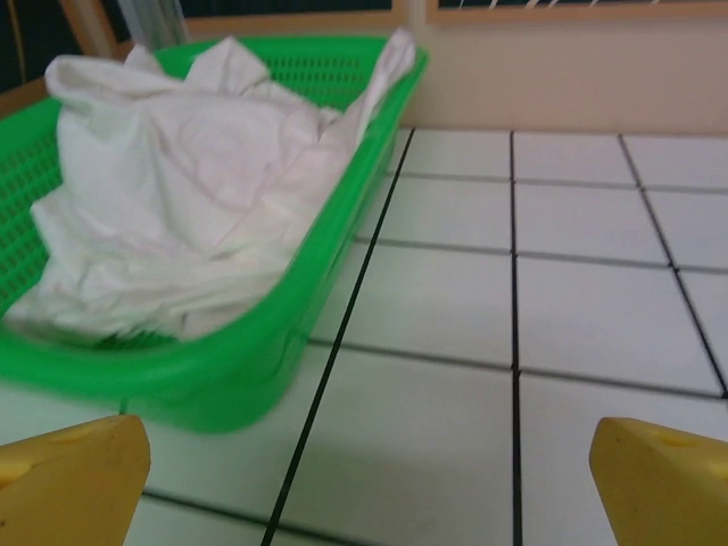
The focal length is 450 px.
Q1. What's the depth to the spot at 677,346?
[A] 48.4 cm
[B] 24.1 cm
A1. B

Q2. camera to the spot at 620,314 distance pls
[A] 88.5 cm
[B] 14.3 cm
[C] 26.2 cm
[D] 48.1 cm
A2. C

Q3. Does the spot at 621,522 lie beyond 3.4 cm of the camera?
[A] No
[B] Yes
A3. B

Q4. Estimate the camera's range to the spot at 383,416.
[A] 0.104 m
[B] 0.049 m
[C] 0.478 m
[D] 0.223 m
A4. D

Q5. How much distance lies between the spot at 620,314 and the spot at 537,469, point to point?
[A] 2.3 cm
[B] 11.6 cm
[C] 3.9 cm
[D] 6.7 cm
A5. B

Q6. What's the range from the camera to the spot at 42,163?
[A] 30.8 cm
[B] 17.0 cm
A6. A

